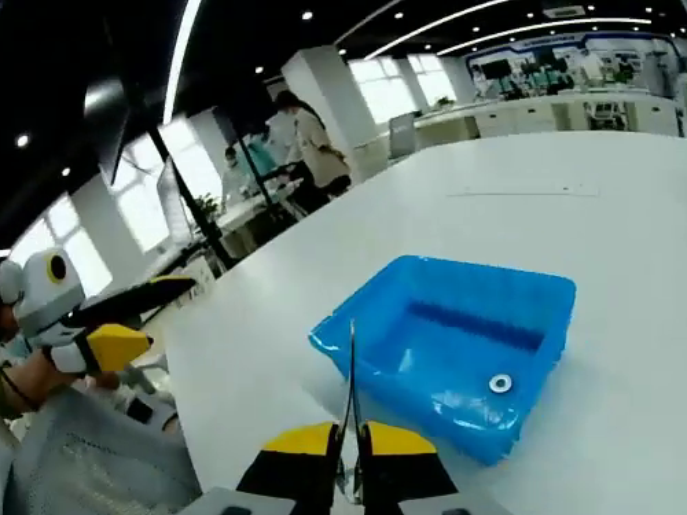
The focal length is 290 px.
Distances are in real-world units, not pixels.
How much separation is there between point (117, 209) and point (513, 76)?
6558 mm

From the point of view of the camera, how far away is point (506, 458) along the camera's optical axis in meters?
0.12

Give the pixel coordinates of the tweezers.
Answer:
(352,371)

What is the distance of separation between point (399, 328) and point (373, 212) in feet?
1.30

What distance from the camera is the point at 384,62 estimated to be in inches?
193.59

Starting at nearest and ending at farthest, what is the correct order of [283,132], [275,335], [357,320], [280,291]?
[357,320]
[275,335]
[280,291]
[283,132]

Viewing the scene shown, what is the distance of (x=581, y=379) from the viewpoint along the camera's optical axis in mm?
131

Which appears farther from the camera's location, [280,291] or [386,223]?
[386,223]

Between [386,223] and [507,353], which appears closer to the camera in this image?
[507,353]

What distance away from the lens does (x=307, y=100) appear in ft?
12.17

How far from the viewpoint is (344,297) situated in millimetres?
360

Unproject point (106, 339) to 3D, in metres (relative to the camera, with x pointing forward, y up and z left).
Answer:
(0.129, -0.047, 0.146)

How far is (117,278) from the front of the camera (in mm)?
3197

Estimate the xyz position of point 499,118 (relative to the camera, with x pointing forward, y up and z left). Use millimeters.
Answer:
(2101, 1267, -1368)

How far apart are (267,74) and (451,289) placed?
4859 millimetres

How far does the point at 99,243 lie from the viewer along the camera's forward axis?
3019 millimetres

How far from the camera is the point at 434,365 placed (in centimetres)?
20.5

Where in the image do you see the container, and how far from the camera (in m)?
(454, 330), 0.228 m

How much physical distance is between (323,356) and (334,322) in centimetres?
6.4
